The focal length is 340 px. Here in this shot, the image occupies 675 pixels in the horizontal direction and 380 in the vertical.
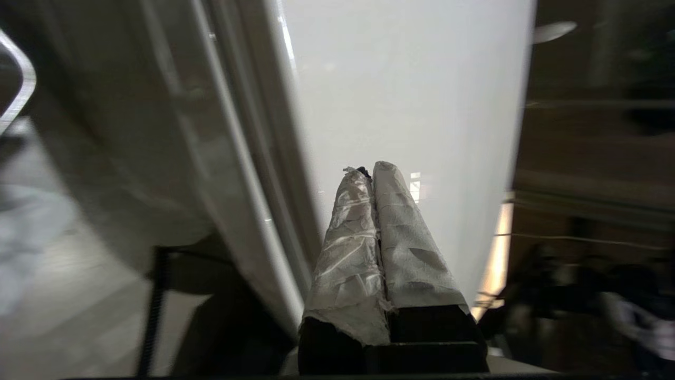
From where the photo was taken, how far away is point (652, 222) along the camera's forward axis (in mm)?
1115

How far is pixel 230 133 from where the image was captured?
0.18m

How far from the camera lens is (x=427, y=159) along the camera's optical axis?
295 mm

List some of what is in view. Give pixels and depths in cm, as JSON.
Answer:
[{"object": "lid", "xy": [411, 94], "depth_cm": 25.9}]

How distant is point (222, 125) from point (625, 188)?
1.49 meters

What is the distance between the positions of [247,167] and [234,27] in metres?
0.07

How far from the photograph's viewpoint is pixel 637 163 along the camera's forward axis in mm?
1488

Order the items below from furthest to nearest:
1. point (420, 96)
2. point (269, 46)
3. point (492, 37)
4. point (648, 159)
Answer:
point (648, 159), point (492, 37), point (420, 96), point (269, 46)

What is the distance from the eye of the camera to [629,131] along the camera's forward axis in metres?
1.47

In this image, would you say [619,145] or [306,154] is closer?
[306,154]

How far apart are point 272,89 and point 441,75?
0.576 ft

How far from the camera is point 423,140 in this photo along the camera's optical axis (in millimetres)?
284

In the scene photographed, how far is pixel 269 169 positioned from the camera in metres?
0.19

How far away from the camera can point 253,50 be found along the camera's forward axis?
161mm

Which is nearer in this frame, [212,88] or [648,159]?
[212,88]

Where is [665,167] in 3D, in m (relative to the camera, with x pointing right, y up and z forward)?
(1.380, 0.117, 1.425)

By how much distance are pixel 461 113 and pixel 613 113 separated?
5.268 ft

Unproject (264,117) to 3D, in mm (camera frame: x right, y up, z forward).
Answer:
(-36, 39, 175)
